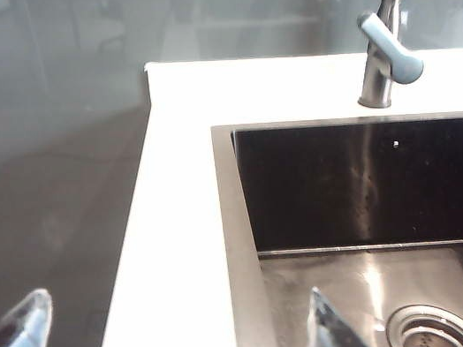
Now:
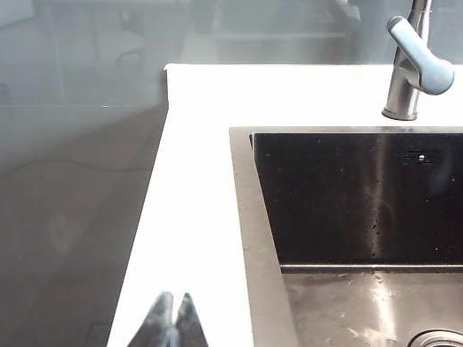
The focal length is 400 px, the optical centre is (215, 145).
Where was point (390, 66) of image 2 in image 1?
[364, 55]
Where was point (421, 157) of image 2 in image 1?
[396, 143]
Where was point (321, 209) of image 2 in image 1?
[303, 198]
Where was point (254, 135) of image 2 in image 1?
[235, 133]
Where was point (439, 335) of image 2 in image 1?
[416, 310]
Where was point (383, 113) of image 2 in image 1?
[358, 102]
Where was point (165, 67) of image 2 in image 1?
[145, 68]
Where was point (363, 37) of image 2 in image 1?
[337, 27]
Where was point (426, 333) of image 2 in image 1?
[404, 308]
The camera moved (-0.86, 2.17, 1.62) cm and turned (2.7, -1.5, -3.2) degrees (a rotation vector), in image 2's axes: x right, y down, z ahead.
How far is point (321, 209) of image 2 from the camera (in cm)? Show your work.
Match in image 1: (303, 198)
Lens distortion: small
With the camera's turn undone = (303, 198) rotated by (-2.7, 1.5, 3.2) degrees = (311, 223)
Disparity in y = 223 − 209 = 14 px
Pixels from centre = 223 − 145 = 78 px
Depth = (focal length × move down − pixels from centre × move ahead) ÷ disparity = (400 × 2.17 − 78 × 1.62) ÷ 14 = (868 − 126.36) ÷ 14 = 741.64 ÷ 14 = 53.0 cm
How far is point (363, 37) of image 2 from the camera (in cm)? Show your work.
Match in image 1: (337, 27)
Lens distortion: small
With the camera's turn undone = (337, 27) rotated by (-2.7, 1.5, 3.2) degrees = (353, 54)
Disparity in y = 54 − 37 = 17 px
Pixels from centre = 54 − 145 = -91 px
Depth = (focal length × move down − pixels from centre × move ahead) ÷ disparity = (400 × 2.17 − (-91) × 1.62) ÷ 17 = (868 − (-147.42)) ÷ 17 = 1015.42 ÷ 17 = 59.7 cm
